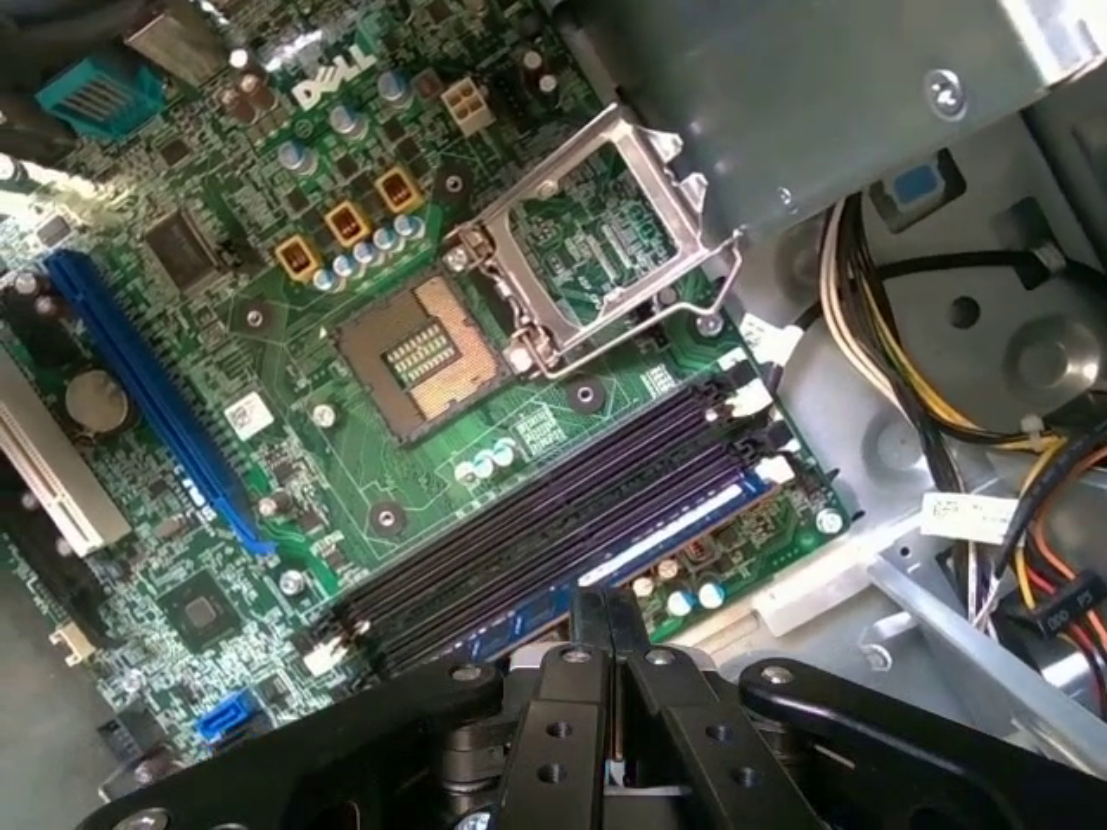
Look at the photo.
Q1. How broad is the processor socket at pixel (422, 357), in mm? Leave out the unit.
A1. 40

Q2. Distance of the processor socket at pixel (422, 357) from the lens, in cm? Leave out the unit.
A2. 21.2

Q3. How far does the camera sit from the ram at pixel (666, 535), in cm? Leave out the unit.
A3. 19.5

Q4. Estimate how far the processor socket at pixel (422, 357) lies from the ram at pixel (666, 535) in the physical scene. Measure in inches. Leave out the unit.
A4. 3.6

